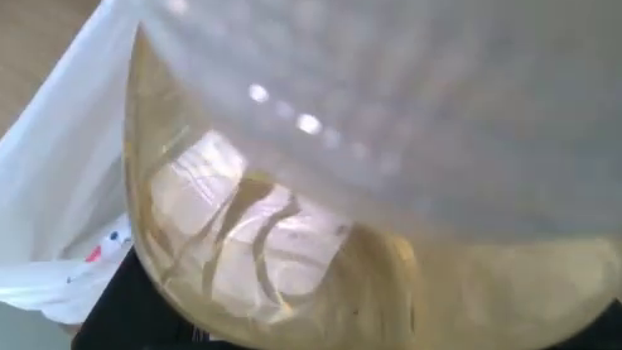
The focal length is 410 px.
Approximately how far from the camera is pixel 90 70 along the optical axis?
34.0 centimetres

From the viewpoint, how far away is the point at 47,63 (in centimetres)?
47.5

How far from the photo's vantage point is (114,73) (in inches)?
14.71

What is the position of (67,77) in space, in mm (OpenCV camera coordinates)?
(-196, -78, 318)

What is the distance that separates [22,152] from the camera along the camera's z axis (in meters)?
0.303

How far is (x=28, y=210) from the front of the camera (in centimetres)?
32.8

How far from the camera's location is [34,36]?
0.495m

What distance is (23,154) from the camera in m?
0.304

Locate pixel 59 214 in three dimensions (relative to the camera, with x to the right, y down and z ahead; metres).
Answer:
(-0.222, 0.034, 0.353)

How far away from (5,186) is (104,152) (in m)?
0.102

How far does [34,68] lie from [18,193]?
236 millimetres

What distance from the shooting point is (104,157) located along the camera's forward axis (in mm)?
391

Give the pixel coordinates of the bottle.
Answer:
(369, 229)
